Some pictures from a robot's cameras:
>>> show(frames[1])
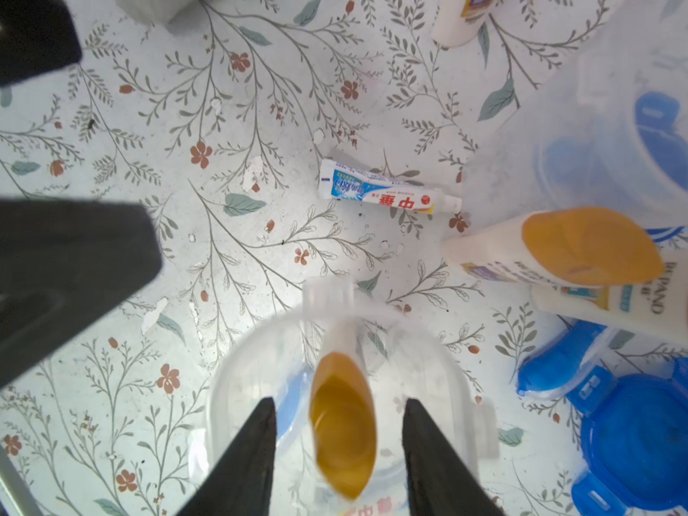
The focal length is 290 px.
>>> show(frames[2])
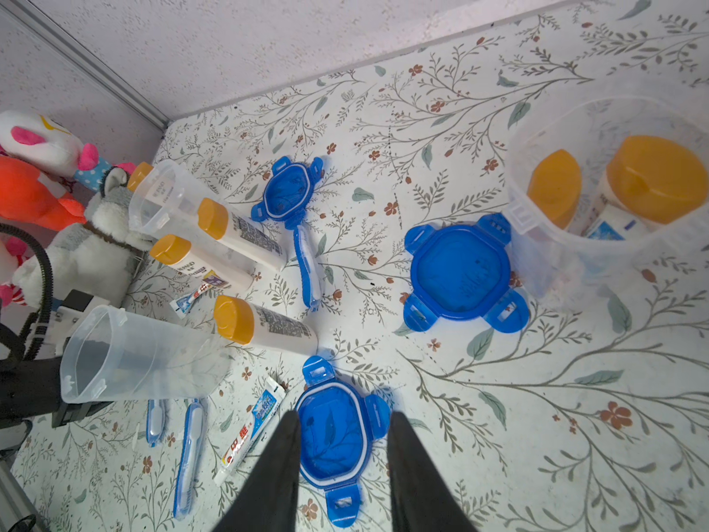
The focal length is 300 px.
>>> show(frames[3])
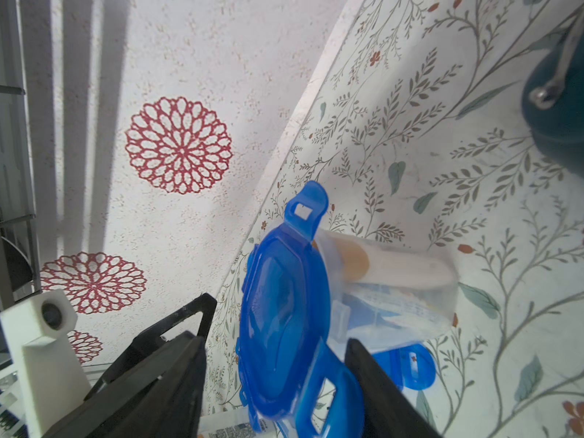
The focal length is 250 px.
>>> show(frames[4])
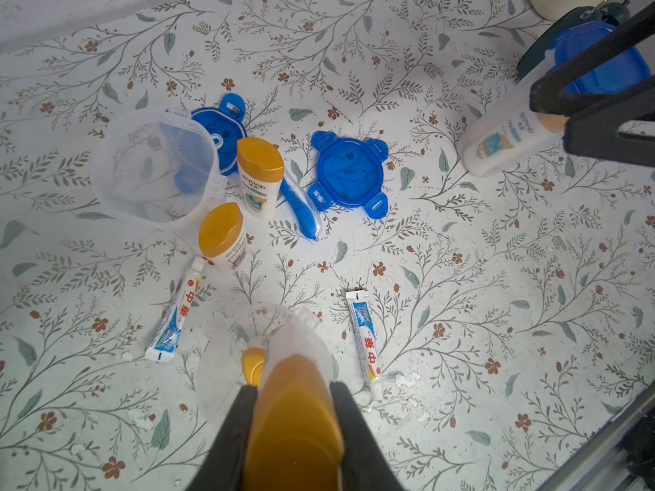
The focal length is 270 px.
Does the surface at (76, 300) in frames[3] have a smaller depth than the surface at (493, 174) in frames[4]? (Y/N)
N.
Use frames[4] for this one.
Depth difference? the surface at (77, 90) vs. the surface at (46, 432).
Approximately 61 mm.
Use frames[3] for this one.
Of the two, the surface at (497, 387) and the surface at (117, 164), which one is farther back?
The surface at (117, 164).
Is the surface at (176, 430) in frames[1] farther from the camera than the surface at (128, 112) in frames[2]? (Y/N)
N.
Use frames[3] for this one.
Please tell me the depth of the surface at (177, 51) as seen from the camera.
Approximately 324 mm.
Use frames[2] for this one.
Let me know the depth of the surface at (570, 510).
Approximately 208 mm.
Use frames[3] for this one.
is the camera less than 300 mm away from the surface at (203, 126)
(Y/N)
N.
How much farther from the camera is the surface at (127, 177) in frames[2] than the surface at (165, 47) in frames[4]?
175 mm.
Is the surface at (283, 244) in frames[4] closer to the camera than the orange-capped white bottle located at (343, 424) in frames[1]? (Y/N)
N.
